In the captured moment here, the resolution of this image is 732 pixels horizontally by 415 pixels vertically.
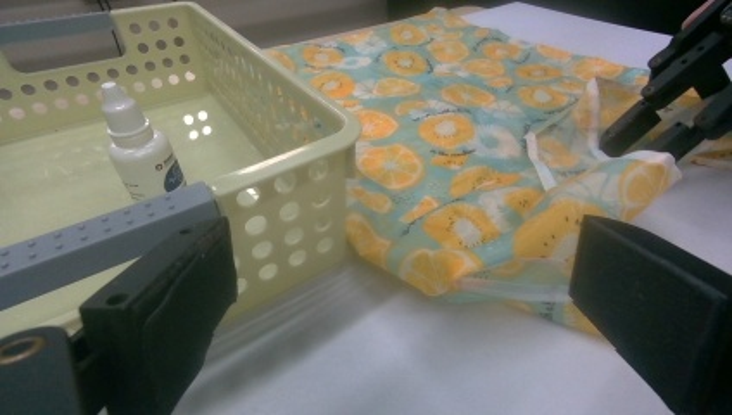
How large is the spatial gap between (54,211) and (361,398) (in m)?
0.23

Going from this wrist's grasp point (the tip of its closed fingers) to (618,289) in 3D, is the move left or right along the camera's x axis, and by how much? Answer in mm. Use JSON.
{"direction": "right", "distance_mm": 41}

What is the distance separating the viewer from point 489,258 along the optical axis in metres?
0.17

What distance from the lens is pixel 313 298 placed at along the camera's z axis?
0.605ft

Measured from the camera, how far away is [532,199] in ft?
0.72

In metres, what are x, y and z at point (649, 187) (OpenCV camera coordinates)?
(0.131, -0.009, 0.170)

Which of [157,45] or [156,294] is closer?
[156,294]

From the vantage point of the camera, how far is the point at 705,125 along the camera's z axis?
0.704 feet

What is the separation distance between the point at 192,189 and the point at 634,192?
0.19 metres

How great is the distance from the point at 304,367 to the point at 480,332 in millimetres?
80

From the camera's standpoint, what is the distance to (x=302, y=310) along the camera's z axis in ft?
0.59

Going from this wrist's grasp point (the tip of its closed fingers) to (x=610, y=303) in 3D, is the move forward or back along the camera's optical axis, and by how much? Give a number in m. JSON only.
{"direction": "back", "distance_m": 0.034}

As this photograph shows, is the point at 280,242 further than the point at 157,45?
No

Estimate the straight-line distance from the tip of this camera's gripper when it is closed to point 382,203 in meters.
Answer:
0.12

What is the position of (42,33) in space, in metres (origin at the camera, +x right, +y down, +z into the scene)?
(-0.246, -0.132, 0.284)

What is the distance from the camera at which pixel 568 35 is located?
0.48 m

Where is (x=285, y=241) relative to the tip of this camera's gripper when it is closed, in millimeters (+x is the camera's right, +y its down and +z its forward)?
(-45, 8, 51)

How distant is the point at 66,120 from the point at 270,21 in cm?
135.8

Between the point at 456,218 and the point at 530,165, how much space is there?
0.283ft

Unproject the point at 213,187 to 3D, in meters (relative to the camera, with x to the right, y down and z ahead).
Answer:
(-0.049, -0.006, 0.121)

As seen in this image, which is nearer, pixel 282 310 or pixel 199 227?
pixel 199 227

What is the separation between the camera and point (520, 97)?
349 millimetres

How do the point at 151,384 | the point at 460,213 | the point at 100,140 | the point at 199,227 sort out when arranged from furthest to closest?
the point at 100,140 → the point at 460,213 → the point at 199,227 → the point at 151,384

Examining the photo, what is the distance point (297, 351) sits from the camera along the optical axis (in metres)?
0.16

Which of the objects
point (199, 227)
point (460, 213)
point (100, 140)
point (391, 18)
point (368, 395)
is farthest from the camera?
point (391, 18)

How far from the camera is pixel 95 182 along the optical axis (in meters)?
0.26

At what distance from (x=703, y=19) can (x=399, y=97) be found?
0.22m
